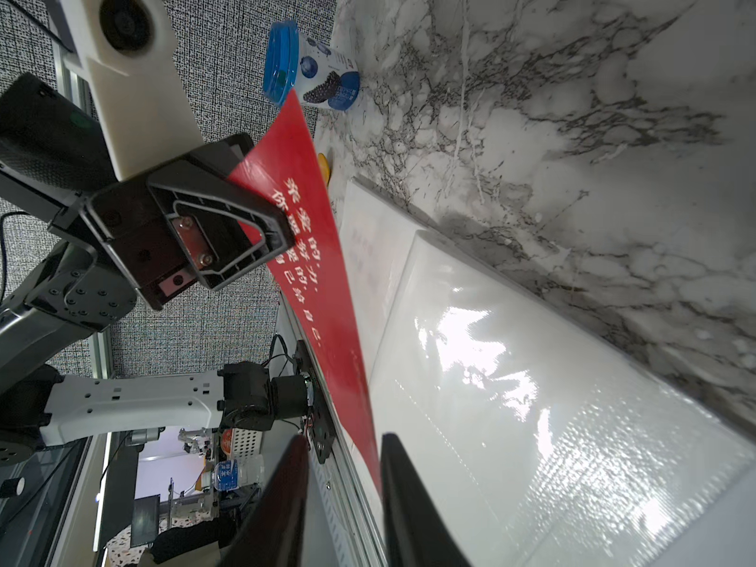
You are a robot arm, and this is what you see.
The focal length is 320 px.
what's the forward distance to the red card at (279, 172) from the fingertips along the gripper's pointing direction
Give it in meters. 0.045 meters
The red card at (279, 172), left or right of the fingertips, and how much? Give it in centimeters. left: 2.3 centimeters
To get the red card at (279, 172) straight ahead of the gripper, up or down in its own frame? up
